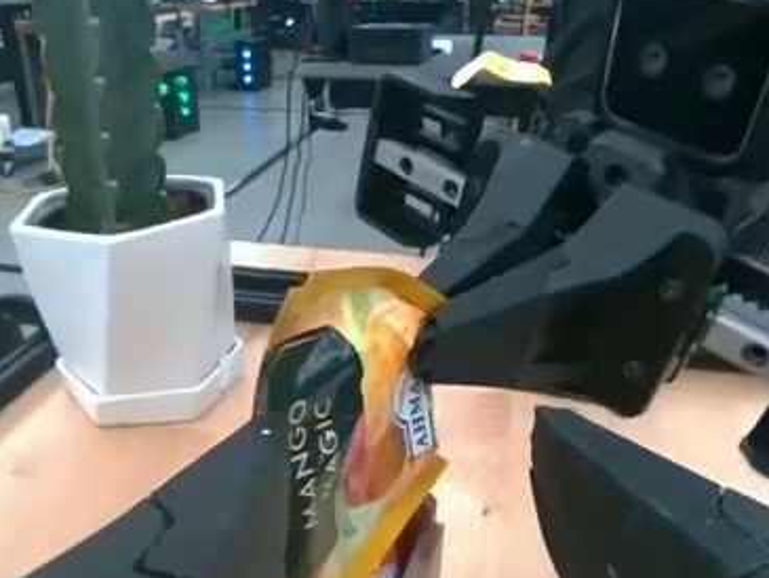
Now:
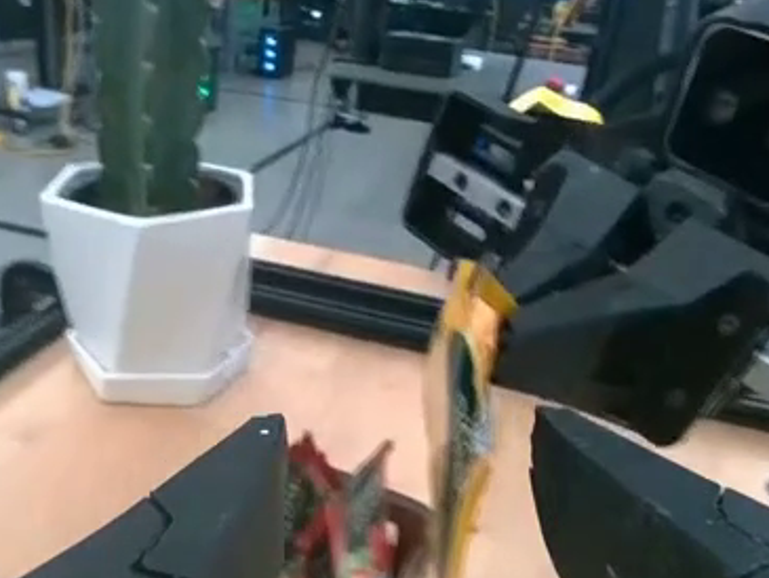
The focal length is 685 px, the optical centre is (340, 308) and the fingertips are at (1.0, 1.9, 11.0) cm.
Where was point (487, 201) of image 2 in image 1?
[434, 183]
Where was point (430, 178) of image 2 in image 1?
[378, 165]
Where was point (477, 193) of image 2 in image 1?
[423, 175]
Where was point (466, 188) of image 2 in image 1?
[412, 172]
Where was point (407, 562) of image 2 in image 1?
[412, 549]
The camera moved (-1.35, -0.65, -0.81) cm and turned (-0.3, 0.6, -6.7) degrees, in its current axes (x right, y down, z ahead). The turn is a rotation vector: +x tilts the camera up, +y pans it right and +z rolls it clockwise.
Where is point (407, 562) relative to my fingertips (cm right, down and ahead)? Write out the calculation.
In image 1: (412, 549)
Lens distortion: small
Corrected for the turn = (412, 549) rotated by (0.3, -0.6, 6.7) degrees = (376, 551)
Shift in x = 376 - 407 = -31 px
Pixels from centre = 376 - 340 = 36 px
Depth = (focal length * move right - pixels from centre * move ahead) / shift = (685 * (-1.35) - 36 * (-0.81)) / (-31) = (-924.75 - (-29.16)) / (-31) = -895.59 / (-31) = 28.9 cm
Right of the camera = (x - centre x) * depth / focal length = (407 - 340) * 28.9 / 685 = 2.8 cm
Down from the camera = (y - centre y) * depth / focal length = (562 - 308) * 28.9 / 685 = 10.7 cm
Offset = (right, down, depth) - fingertips = (2.8, 10.7, 28.9) - (1.0, 1.9, 11.0) = (1.8, 8.8, 17.9) cm
Is that point where the fingertips would close? no
